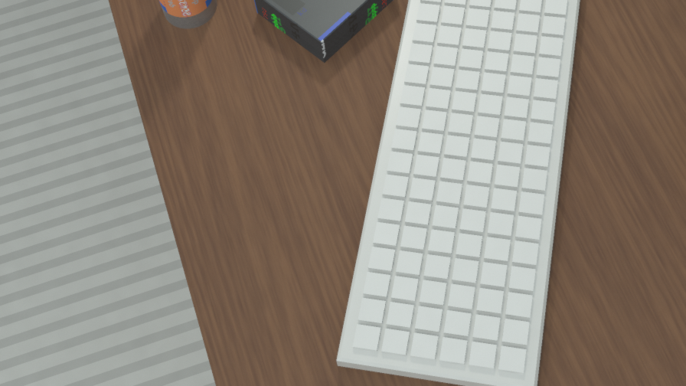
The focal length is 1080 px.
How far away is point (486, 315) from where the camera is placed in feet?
2.33

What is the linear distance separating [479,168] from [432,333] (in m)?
0.13

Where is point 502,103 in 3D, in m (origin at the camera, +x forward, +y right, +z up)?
(0.788, 0.116, 0.065)

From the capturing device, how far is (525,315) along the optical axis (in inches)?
27.84

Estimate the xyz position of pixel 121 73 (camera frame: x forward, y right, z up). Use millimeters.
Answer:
(1893, -388, 210)

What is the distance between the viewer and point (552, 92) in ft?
2.58

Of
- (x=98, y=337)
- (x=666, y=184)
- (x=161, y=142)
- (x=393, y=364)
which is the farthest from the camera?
(x=98, y=337)

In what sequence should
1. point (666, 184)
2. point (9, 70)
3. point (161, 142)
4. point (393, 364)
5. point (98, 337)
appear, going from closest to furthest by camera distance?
point (393, 364) < point (666, 184) < point (161, 142) < point (98, 337) < point (9, 70)

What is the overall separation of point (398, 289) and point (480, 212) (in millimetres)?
80

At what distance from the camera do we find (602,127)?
0.79 meters

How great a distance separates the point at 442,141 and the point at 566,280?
0.435 feet

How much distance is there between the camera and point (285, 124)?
811 mm

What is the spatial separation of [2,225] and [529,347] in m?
1.27

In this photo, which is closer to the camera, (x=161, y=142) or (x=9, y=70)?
(x=161, y=142)

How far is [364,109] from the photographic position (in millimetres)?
812

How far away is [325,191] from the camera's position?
0.78m

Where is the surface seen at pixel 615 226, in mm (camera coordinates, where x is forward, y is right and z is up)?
(750, 189, -23)

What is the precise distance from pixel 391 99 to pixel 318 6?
3.75 inches

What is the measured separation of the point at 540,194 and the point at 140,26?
34.8 cm

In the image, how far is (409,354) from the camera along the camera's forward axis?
704mm

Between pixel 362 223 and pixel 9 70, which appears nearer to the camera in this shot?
pixel 362 223

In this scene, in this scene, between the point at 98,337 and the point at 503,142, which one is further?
the point at 98,337

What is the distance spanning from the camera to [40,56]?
1.93 meters
